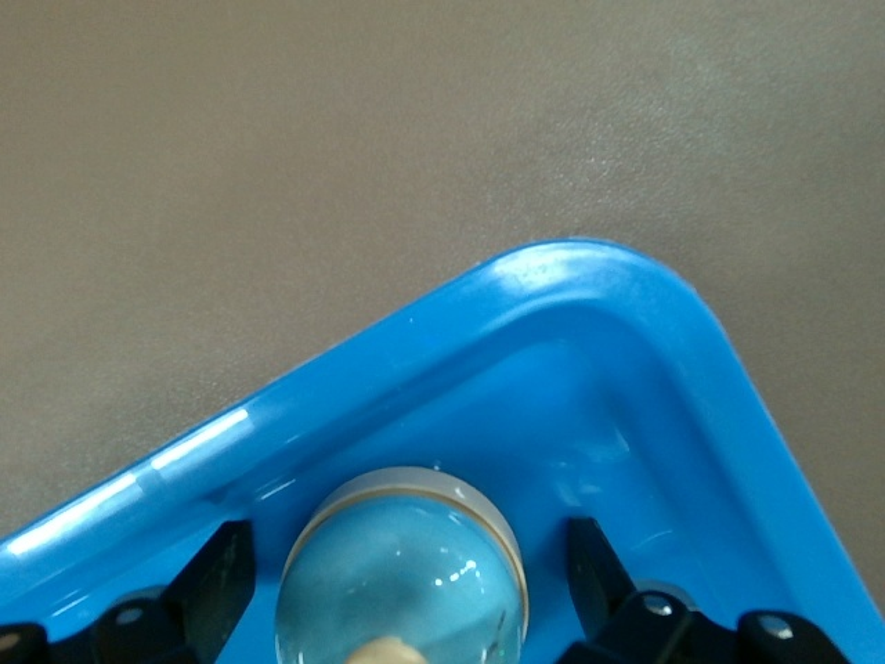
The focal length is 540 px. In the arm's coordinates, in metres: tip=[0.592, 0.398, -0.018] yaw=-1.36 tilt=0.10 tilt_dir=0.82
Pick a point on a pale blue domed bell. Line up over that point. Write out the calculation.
Pale blue domed bell: pixel (416, 540)
Spot straight below the gripper: (410, 529)
Offset right in the picture ≈ 0.006 m
Offset up in the picture ≈ 0.016 m, ignoring height (the point only appears below the landing spot because of the viewpoint)
Picture right, in the arm's axes = (cos(yaw), sin(yaw)) = (cos(-1.36), sin(-1.36)) = (0.209, -0.978)
Picture up, in the arm's axes = (-sin(yaw), cos(yaw)) = (0.978, 0.209)
Move = offset right × picture right + offset up × picture up = 0.006 × (0.209, -0.978) + 0.016 × (0.978, 0.209) = (0.017, -0.003) m
New position = tip + move = (0.592, 0.398) + (0.017, -0.003) = (0.609, 0.395) m
Length of the move = √(0.017² + (-0.003)²) = 0.017 m
Lined up to begin with (within 0.02 m)? 0.017 < 0.02, so yes
